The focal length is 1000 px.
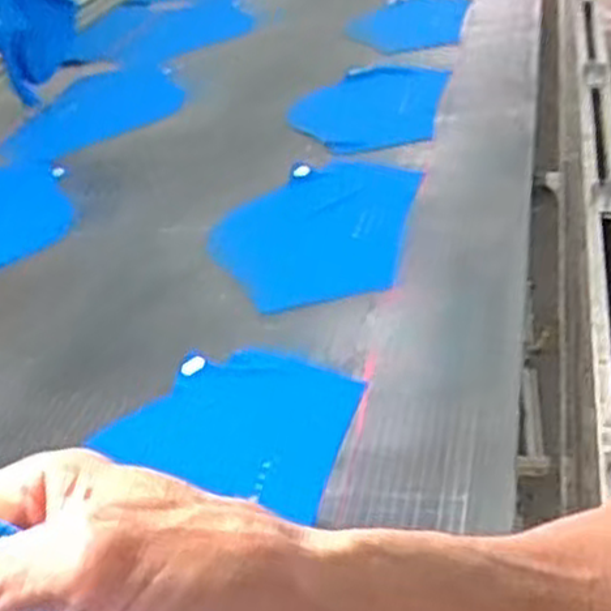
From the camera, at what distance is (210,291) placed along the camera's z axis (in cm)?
124.4

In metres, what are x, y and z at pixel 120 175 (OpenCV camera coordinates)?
(-0.272, -0.192, 1.475)

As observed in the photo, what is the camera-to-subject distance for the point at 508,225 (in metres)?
1.334

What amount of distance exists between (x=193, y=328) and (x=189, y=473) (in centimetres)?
23.4

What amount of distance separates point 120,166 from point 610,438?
0.903m

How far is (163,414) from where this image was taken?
1036 millimetres

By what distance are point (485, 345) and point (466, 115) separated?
0.589 meters

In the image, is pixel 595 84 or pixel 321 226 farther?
pixel 595 84

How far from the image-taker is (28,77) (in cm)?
181.5

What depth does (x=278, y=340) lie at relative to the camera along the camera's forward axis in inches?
45.18

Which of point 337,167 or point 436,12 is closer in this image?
point 337,167

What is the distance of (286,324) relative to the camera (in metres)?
1.143

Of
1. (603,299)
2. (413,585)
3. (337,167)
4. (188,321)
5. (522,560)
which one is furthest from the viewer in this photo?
(337,167)

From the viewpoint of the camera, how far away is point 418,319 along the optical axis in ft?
3.492

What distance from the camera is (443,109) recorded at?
5.031ft

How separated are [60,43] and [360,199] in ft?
2.520

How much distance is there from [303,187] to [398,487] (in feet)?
1.982

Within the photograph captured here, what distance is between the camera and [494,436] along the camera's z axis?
95.3 centimetres

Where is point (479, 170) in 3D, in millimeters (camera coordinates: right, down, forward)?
(248, -193, 1405)

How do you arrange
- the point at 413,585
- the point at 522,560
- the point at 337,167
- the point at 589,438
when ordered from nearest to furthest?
the point at 413,585
the point at 522,560
the point at 589,438
the point at 337,167

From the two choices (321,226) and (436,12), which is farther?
(436,12)

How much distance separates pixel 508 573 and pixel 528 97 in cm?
134.0

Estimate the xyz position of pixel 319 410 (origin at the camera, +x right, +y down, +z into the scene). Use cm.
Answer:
(1.4, 10.7, 102.7)
